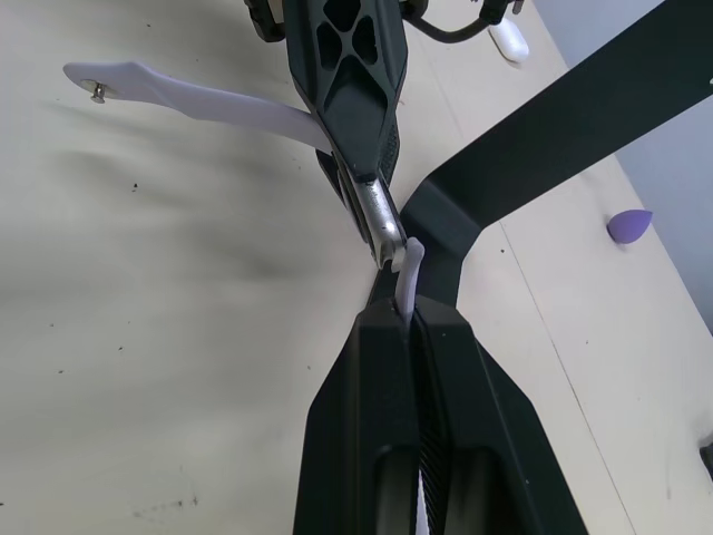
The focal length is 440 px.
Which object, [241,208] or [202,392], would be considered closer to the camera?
[202,392]

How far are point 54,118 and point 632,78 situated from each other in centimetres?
22.7

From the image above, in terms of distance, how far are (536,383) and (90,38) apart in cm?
30.0

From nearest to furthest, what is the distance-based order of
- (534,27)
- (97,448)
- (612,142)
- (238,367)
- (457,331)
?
(457,331)
(97,448)
(238,367)
(612,142)
(534,27)

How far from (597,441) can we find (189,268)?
0.932 feet

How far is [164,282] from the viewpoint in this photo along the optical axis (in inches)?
6.19

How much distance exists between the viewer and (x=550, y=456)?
6.1 centimetres

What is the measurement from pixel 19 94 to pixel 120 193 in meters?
0.047

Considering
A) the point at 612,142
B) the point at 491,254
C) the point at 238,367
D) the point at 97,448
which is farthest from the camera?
the point at 491,254

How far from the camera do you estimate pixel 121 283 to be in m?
0.148

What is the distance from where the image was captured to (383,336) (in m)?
0.074

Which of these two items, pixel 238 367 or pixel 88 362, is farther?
pixel 238 367

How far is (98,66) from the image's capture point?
13.1 cm

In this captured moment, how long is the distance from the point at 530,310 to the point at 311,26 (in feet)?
0.875

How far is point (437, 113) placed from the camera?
1.151 ft

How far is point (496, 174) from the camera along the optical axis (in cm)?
23.9

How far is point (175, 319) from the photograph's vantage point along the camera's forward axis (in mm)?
154

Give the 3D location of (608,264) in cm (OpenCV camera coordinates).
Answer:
(25.9, 0.2, 44.5)

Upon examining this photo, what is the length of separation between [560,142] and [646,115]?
0.036 m

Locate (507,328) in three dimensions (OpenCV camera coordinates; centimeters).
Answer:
(9.8, 4.2, 28.4)

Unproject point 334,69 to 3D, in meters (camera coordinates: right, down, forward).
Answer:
(-0.005, -0.044, 0.099)

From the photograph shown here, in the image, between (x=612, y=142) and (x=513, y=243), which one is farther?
(x=513, y=243)

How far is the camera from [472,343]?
0.235 feet
